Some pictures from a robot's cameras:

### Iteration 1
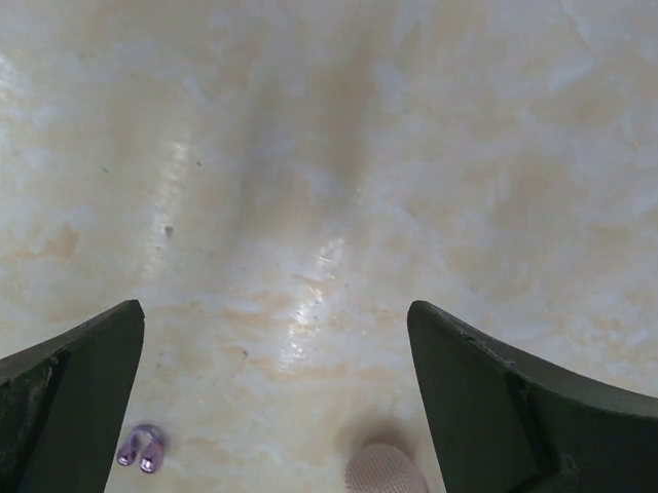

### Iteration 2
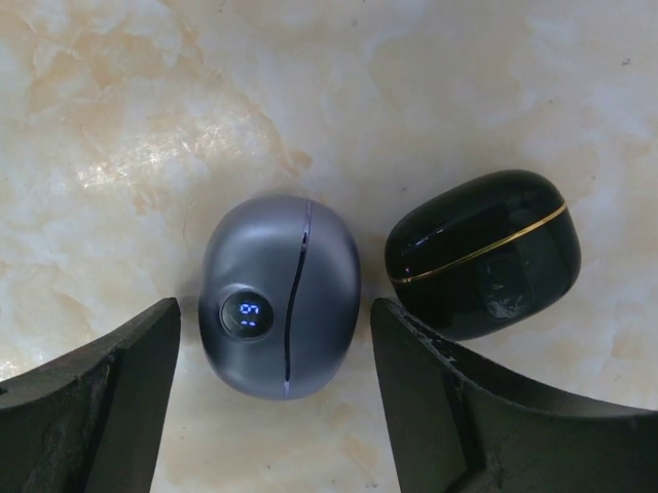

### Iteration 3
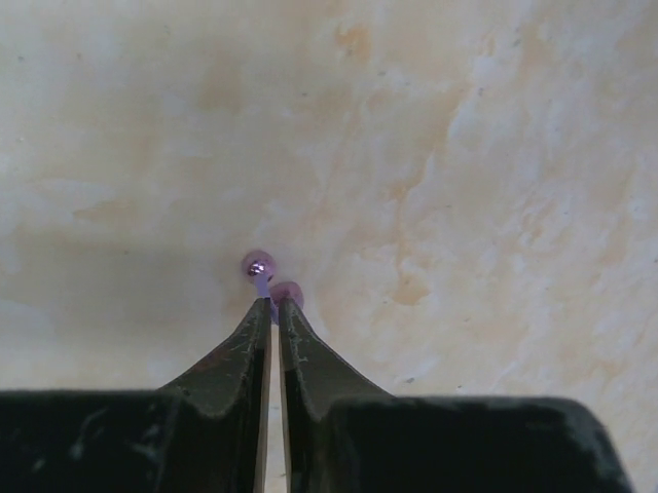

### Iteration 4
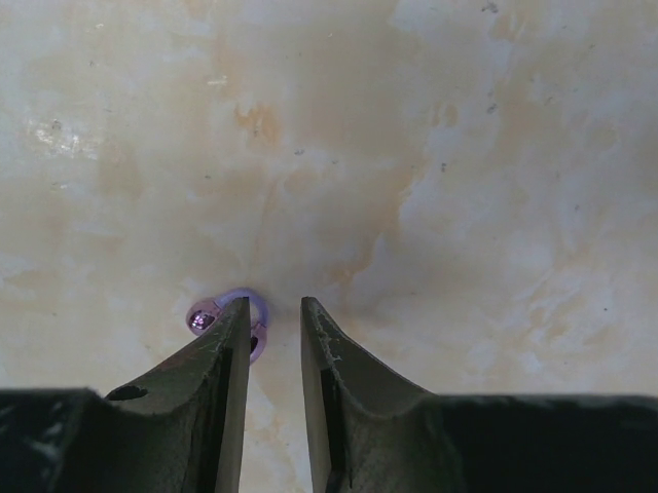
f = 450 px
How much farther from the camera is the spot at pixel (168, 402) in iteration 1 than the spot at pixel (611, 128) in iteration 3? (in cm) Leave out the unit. 3.4
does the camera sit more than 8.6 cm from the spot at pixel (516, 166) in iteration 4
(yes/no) Yes.
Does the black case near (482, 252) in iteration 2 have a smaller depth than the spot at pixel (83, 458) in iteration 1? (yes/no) No.
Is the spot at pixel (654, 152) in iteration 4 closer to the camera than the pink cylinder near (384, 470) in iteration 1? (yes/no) Yes.
